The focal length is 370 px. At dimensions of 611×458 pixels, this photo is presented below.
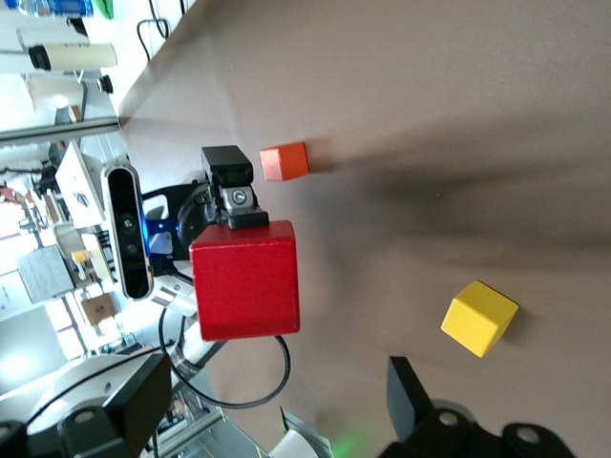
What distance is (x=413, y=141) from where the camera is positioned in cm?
40.9

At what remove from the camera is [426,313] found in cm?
47.4

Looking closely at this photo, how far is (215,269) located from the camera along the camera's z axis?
0.775 feet

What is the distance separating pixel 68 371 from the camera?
52.3cm

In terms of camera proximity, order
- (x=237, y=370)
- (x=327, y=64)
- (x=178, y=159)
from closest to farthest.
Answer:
(x=327, y=64)
(x=178, y=159)
(x=237, y=370)

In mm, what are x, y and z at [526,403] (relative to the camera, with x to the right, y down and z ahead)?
(242, 192, 406)

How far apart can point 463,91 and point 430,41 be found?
0.199ft

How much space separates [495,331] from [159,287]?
34.4 centimetres

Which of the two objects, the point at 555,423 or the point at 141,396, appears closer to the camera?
the point at 141,396

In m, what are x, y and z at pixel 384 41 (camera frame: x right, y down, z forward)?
(0.082, -0.204, 0.396)

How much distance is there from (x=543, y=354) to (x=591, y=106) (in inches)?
9.50

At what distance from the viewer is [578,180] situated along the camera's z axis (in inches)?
11.91

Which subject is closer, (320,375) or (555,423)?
(555,423)

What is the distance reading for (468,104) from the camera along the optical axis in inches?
13.78

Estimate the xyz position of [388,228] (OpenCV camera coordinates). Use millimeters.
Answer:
(103, -3, 478)

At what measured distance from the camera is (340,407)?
71.8 centimetres

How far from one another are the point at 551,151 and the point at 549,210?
0.052 meters

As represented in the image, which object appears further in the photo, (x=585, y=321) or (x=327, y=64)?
(x=327, y=64)

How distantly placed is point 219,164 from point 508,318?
312 mm

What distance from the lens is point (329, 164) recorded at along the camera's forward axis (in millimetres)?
523

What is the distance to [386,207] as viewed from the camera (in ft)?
1.540

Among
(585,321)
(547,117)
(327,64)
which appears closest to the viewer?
(547,117)

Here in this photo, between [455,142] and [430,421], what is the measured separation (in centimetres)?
32.5
